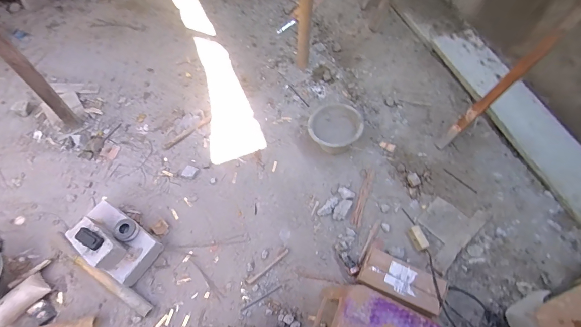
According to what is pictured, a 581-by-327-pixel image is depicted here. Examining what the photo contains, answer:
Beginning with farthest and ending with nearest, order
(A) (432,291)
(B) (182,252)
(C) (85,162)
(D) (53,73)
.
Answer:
(D) (53,73), (C) (85,162), (B) (182,252), (A) (432,291)

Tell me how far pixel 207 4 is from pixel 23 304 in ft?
6.04

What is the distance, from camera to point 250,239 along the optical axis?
53.69 inches

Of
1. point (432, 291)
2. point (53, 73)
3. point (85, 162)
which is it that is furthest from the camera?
point (53, 73)

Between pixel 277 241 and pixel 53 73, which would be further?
pixel 53 73

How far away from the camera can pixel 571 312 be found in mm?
895

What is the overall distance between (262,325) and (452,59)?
1.67 m

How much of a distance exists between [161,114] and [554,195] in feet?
6.25

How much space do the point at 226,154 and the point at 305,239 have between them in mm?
568

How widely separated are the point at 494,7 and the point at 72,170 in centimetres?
236.7

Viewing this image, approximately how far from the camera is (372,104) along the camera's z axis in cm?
171.6

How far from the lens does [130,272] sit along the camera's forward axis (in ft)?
3.95

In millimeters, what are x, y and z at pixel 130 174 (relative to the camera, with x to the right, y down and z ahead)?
(-752, 53, 1480)

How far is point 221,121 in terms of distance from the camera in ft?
5.38

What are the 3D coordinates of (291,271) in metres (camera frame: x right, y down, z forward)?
(0.005, 0.447, 1.298)

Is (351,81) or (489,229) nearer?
(489,229)

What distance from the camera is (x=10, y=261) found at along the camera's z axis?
1277 mm

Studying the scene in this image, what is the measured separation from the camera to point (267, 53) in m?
1.86

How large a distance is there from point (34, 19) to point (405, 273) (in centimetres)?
243.1

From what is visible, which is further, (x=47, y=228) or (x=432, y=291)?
(x=47, y=228)

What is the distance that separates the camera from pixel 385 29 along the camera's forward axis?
1923 millimetres

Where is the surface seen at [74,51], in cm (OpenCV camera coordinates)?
(-124.8, -64.8, 181.2)

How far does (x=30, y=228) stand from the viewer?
1.34m
